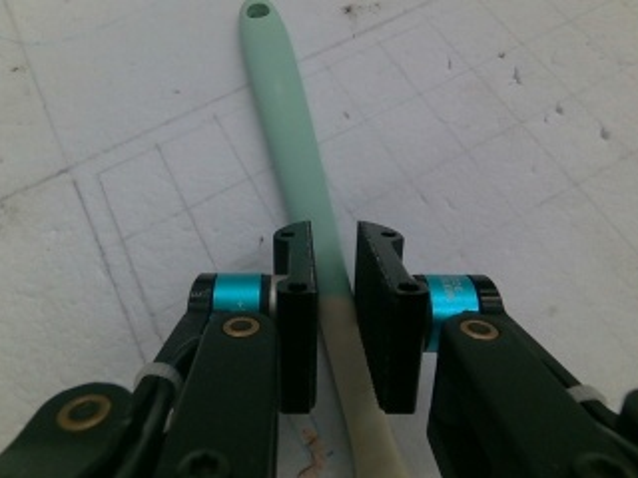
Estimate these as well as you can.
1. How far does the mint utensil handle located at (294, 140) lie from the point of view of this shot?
5 in
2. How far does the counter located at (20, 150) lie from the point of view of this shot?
5 in
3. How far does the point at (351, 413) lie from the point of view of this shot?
3 in
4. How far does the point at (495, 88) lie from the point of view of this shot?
5 in
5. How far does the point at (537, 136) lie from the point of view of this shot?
5 in
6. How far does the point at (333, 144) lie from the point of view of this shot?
5 in
